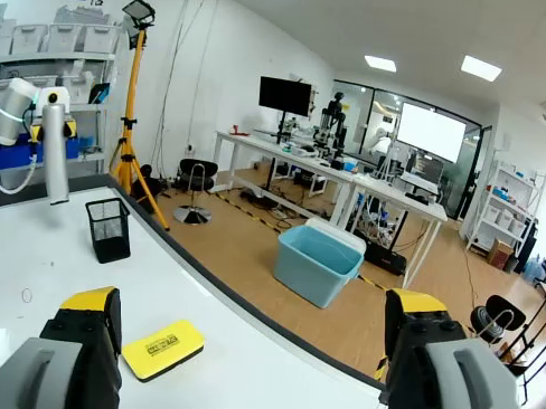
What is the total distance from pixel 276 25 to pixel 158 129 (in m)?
2.751

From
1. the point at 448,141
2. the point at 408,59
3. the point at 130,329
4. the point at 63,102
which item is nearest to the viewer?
the point at 130,329

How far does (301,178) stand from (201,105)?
1963 mm

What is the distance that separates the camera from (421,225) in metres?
3.478

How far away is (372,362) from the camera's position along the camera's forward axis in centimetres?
105.0

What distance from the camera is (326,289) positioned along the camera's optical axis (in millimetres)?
1377

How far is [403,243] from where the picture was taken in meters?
2.726

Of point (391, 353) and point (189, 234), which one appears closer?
point (391, 353)

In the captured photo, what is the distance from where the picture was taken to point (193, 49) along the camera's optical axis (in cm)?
229.6

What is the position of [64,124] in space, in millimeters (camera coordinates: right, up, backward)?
(-378, 142, -285)

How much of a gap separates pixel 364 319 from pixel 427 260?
150.3 centimetres

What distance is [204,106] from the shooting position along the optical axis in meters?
2.807

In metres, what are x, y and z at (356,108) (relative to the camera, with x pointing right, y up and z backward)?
(2.107, 2.324, -5.250)

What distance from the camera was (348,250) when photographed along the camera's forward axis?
63.01 inches

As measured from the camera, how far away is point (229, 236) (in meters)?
2.023

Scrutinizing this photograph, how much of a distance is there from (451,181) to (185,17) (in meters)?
6.006

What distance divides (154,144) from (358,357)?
2.808 meters

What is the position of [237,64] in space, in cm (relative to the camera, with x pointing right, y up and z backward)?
(-47.7, 202.2, -294.5)

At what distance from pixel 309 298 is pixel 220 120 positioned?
2.641 m

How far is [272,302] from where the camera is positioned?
1.420 m

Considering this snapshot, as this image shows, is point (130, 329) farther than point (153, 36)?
No

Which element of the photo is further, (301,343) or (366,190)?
(366,190)

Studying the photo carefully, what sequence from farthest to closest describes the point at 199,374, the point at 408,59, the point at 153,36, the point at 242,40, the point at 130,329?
the point at 408,59 → the point at 242,40 → the point at 153,36 → the point at 130,329 → the point at 199,374
